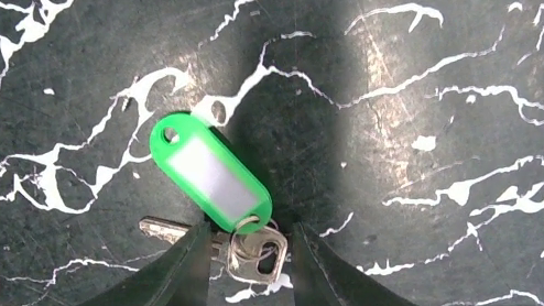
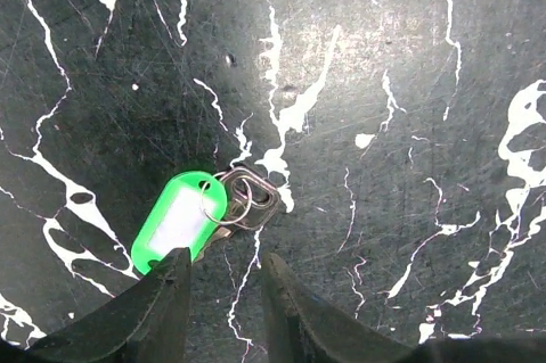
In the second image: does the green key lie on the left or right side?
left
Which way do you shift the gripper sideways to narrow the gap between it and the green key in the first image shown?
left
